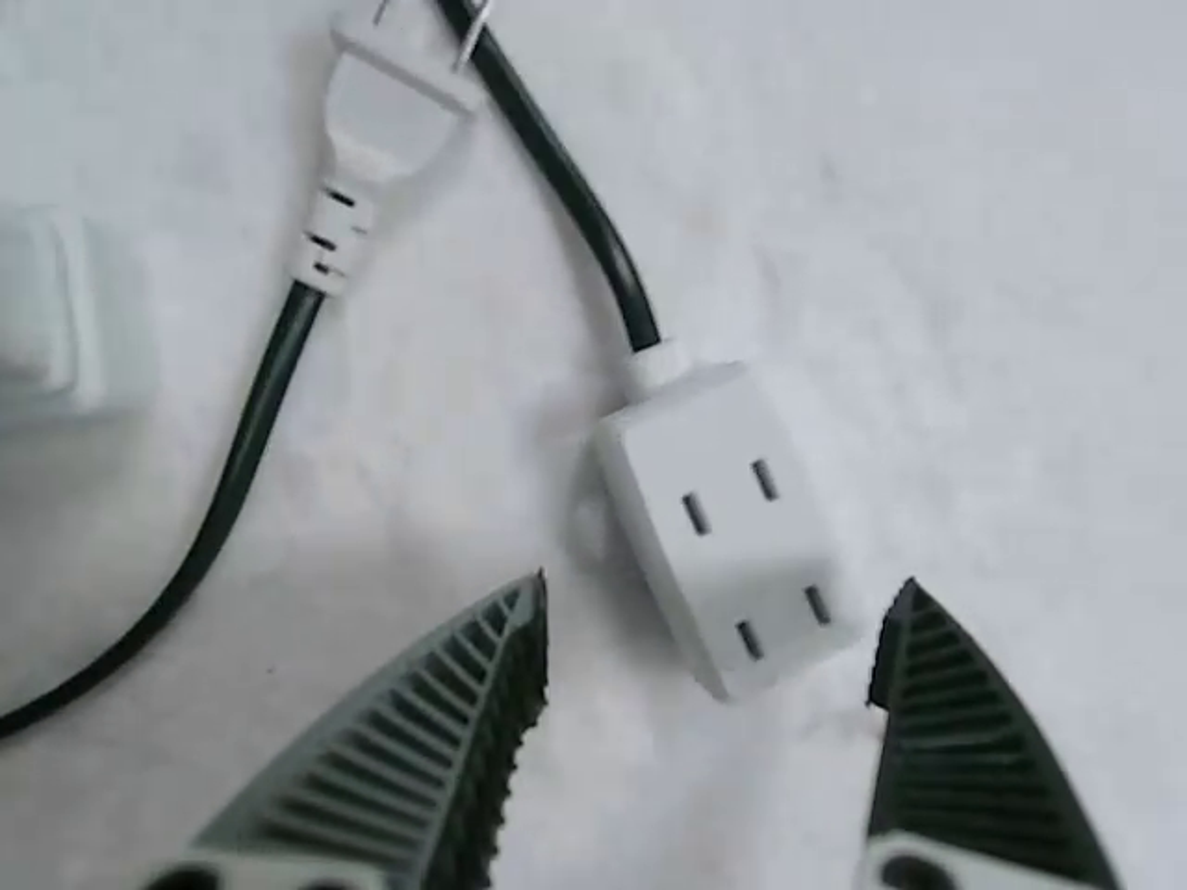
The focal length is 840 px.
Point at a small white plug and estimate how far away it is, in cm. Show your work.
Location: (707, 481)
Opposite edges: (661, 388), (795, 672)
Size in pixels = √((795 - 661)² + (672 - 388)²) = 314 px
Real size ≈ 4.8 cm
Distance from the camera = focal length × real size / size in pixels = 840 × 4.8 / 314 = 12.8 cm
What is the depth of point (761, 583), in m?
0.127
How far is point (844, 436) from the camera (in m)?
0.149
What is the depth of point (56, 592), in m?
0.134
